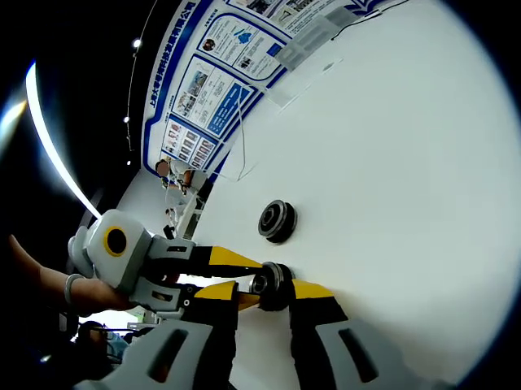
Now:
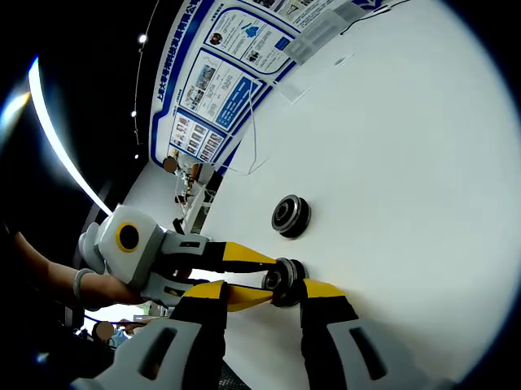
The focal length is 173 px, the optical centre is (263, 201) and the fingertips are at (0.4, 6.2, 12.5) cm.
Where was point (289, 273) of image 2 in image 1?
[276, 277]
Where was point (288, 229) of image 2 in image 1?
[274, 234]
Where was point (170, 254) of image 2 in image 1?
[158, 259]
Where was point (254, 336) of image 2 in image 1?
[243, 340]
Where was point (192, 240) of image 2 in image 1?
[179, 245]
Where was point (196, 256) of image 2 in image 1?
[183, 260]
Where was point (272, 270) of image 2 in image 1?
[258, 275]
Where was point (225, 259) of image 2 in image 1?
[212, 263]
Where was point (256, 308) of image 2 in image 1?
[244, 312]
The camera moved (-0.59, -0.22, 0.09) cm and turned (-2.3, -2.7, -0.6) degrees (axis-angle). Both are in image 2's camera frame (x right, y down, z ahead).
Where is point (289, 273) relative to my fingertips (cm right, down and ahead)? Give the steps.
Same point in image 1: (276, 277)
Lens distortion: small
With the camera's turn undone = (276, 277) rotated by (2.3, 2.7, 0.6) degrees = (283, 269)
Shift in x = 283 - 289 = -6 px, too small to triangulate
Estimated depth: about 12.4 cm
Right of the camera: about 2.0 cm
Down from the camera: about 5.6 cm
From the fingertips = (right, down, depth) - fingertips = (2.0, 5.6, 12.4) - (0.4, 6.2, 12.5) = (1.6, -0.6, -0.1) cm
Would the fingertips close on that exact spot? yes
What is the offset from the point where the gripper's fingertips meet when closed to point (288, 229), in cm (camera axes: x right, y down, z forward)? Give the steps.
Same point in image 1: (274, 234)
Lens distortion: small
With the camera's turn undone = (274, 234) rotated by (2.3, 2.7, 0.6) degrees = (282, 227)
Shift in x = 282 - 288 = -6 px, too small to triangulate
Estimated depth: about 16.1 cm
Right of the camera = (x - centre x) * depth / focal length = (288 - 263) * 16.1 / 173 = 2.3 cm
Down from the camera = (y - centre y) * depth / focal length = (229 - 201) * 16.1 / 173 = 2.6 cm
From the fingertips = (right, down, depth) - fingertips = (2.3, 2.6, 16.1) - (0.4, 6.2, 12.5) = (1.9, -3.6, 3.6) cm
Would the fingertips close on that exact spot? no
